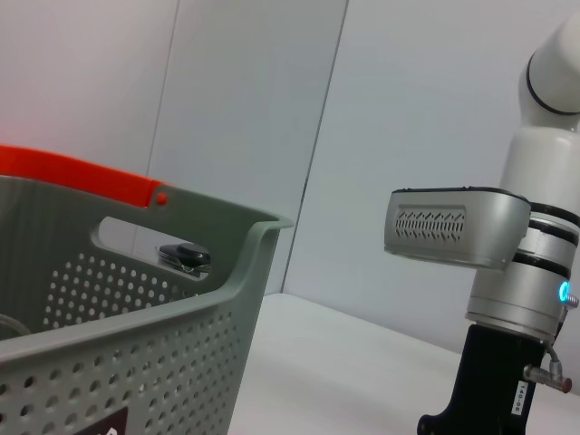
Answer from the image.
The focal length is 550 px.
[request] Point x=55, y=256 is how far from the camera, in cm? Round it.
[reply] Roughly 45 cm from the viewpoint.
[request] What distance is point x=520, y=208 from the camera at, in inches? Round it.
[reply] Close to 14 in.
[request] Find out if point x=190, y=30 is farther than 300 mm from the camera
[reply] Yes
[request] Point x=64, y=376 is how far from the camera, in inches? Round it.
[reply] 8 in, roughly.
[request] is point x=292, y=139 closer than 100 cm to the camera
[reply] Yes
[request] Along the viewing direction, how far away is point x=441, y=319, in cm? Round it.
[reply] Somewhere near 85 cm.
